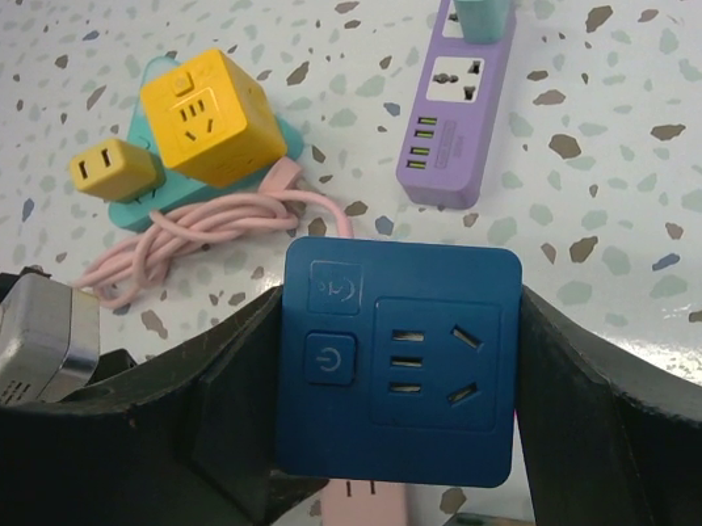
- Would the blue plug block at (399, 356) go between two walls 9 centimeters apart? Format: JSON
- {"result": true}
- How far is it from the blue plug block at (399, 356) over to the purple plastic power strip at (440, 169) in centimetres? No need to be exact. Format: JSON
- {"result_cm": 21}
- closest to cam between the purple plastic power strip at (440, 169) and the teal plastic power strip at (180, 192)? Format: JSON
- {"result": "purple plastic power strip"}
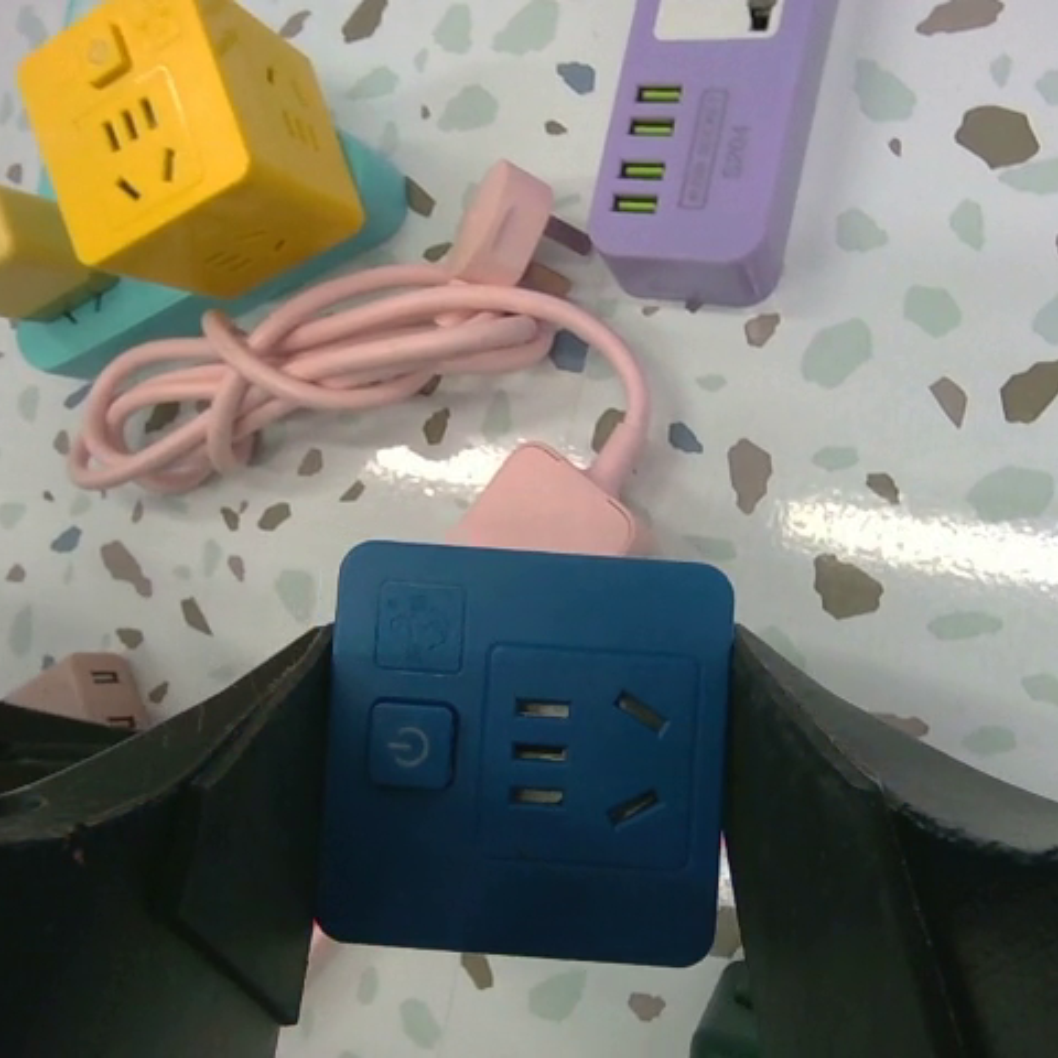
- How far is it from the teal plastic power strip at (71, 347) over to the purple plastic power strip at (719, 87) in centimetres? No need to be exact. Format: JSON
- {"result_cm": 23}
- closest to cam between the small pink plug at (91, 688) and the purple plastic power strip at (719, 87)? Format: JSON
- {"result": "purple plastic power strip"}
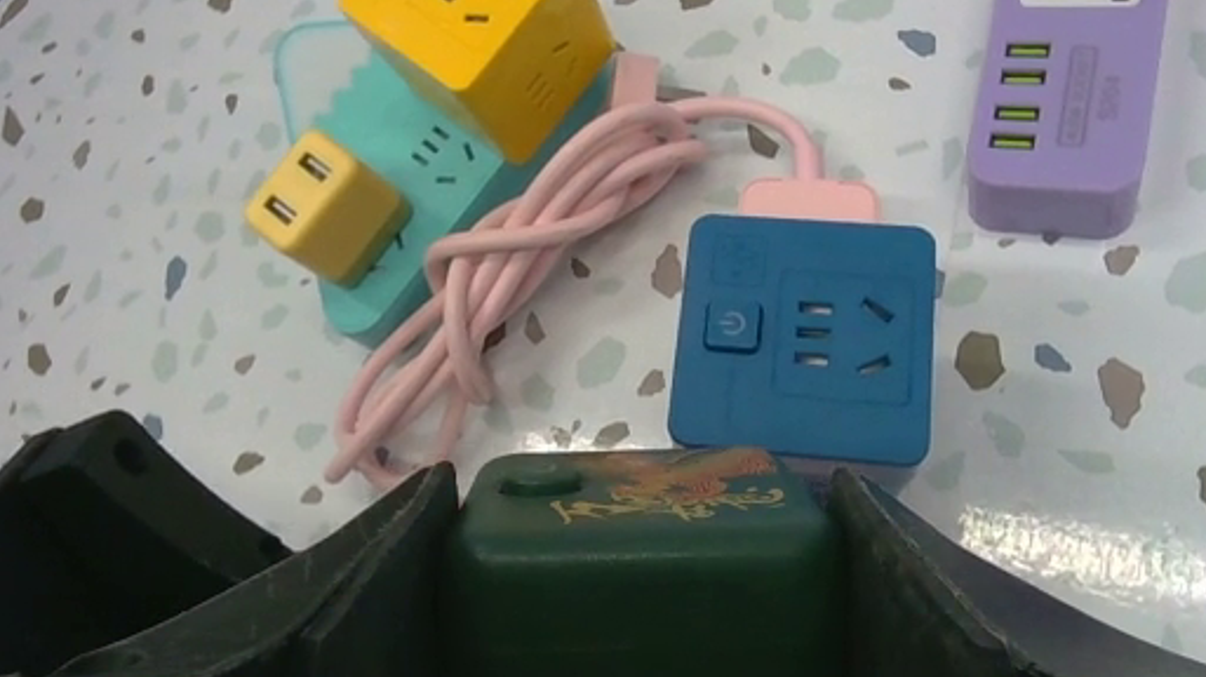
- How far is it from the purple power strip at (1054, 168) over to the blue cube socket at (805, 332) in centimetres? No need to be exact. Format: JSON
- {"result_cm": 11}
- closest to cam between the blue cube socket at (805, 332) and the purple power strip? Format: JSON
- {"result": "blue cube socket"}
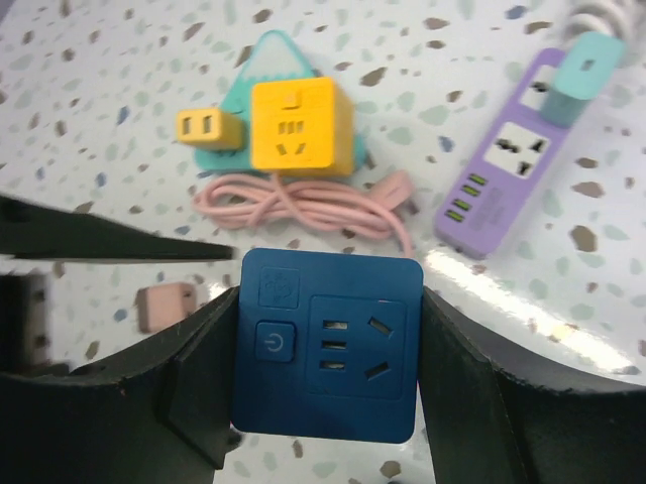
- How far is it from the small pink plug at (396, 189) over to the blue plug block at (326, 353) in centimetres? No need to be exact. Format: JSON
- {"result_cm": 20}
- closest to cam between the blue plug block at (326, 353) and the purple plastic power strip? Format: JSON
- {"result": "blue plug block"}
